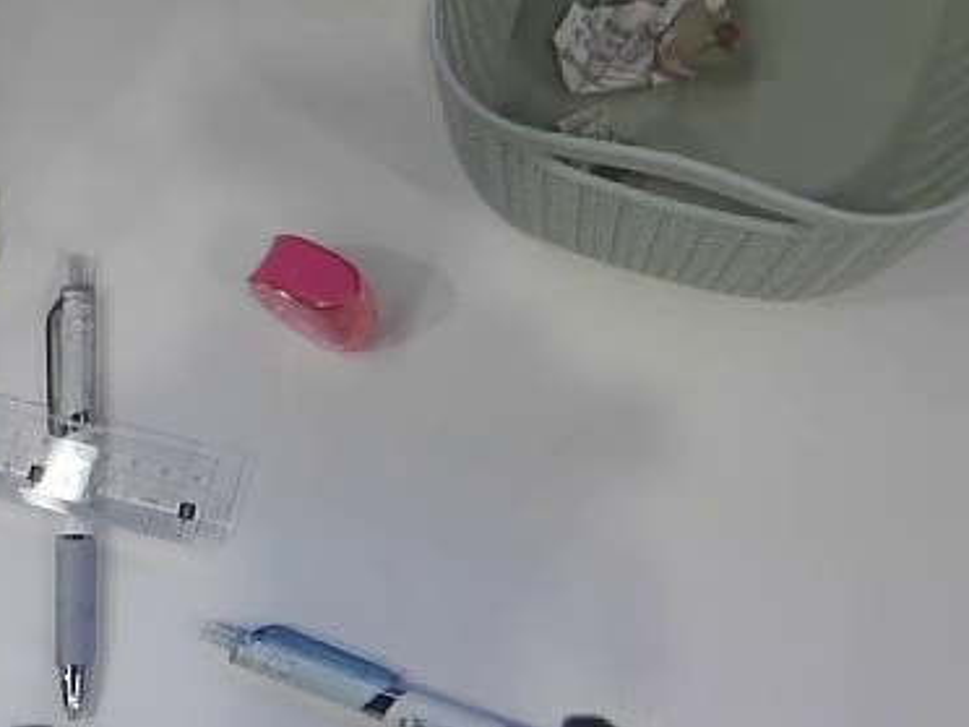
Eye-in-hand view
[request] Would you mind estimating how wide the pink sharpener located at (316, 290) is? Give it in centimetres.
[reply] My estimate is 4.1 centimetres.
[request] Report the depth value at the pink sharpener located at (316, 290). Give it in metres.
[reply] The pink sharpener located at (316, 290) sits about 0.375 metres away.
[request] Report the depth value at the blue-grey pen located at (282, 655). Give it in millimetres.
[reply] Maybe 378 millimetres.
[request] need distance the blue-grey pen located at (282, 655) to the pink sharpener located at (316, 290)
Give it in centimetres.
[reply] Approximately 10.8 centimetres.
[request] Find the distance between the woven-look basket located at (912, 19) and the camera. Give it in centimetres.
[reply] I'd estimate 40.4 centimetres.
